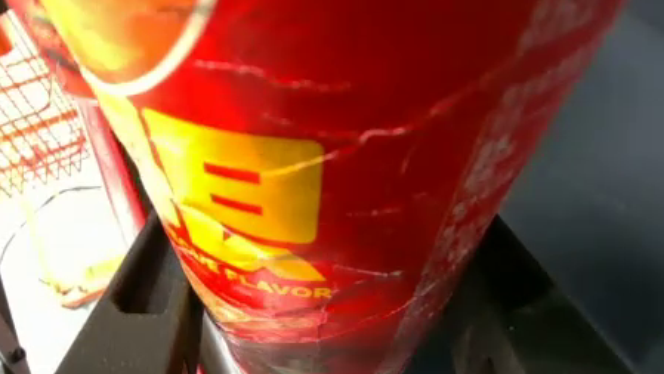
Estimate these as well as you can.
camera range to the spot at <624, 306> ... 21.9 cm
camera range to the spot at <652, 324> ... 21.5 cm
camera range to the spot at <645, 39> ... 31.0 cm
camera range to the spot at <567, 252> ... 23.3 cm
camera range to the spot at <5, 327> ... 33.7 cm
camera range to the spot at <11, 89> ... 61.1 cm
